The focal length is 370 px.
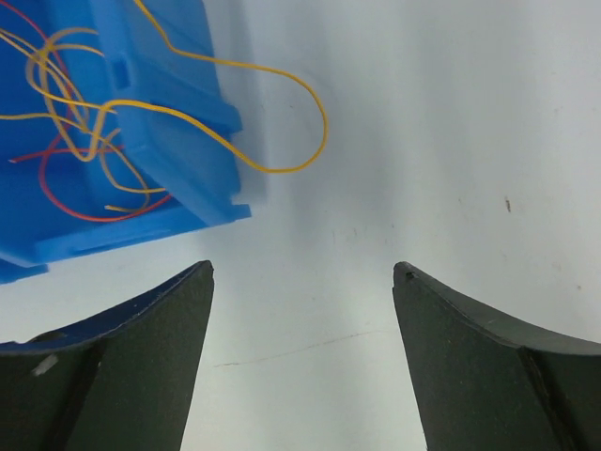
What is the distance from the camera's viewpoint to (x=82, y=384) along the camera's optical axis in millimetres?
62

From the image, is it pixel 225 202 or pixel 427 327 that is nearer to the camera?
pixel 427 327

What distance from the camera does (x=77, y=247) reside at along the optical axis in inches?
9.02

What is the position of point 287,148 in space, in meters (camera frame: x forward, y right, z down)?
(0.245, -0.011, -0.053)

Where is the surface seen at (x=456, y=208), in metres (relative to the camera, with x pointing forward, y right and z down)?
(0.224, 0.093, -0.012)

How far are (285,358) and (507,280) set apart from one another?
0.155m

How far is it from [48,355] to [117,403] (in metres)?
0.025

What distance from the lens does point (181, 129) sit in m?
0.175

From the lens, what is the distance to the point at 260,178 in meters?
0.252

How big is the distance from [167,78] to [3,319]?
0.296 meters

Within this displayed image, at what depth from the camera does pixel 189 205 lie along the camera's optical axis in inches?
7.17

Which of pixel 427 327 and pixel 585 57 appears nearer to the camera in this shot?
pixel 427 327

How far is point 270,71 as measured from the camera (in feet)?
0.796

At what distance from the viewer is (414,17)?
219 millimetres

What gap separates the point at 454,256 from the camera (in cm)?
22.7

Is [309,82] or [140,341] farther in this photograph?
[309,82]

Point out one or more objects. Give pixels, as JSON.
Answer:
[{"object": "orange-yellow cable", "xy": [318, 100]}, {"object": "red cable", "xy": [78, 215]}]

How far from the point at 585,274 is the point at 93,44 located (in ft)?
1.186
